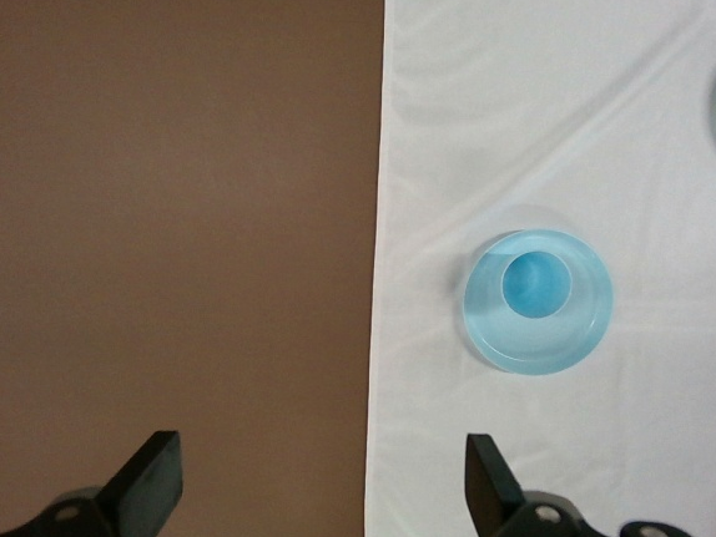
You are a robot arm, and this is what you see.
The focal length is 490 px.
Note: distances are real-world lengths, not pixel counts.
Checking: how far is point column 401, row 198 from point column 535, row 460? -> 0.39 m
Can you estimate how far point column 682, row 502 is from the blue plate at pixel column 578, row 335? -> 0.28 m
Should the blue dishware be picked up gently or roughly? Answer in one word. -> Gently
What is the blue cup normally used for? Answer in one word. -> Drinking
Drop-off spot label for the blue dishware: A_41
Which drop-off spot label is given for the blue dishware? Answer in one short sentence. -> The drop-off spot label is A_41.
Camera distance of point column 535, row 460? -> 0.64 m
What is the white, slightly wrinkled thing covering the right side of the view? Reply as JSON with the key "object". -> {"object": "cloth"}
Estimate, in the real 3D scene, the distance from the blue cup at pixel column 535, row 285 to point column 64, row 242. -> 0.61 m
